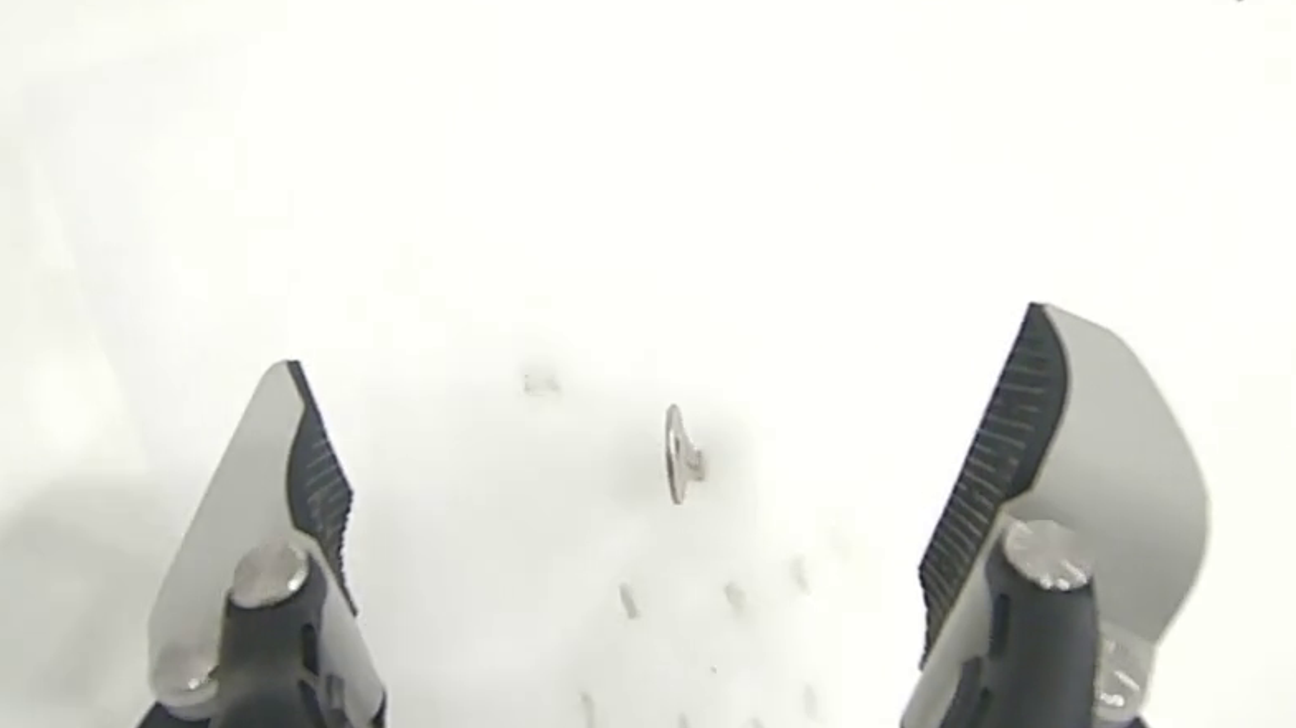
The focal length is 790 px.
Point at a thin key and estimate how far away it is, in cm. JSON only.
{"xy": [677, 458], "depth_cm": 17.9}
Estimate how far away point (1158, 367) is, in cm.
22.6
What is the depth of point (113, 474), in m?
0.150
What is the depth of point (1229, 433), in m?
0.229
